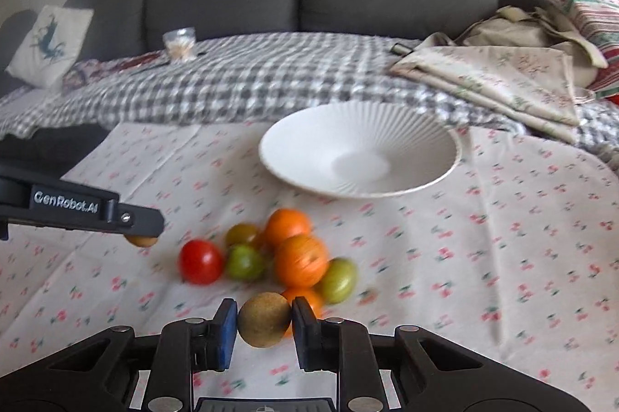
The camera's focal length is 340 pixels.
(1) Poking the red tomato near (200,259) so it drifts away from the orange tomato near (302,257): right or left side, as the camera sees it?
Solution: Right
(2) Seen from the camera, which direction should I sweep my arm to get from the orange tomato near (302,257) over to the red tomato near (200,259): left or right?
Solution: Left
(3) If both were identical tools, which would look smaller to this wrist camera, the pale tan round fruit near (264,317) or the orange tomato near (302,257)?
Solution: The orange tomato
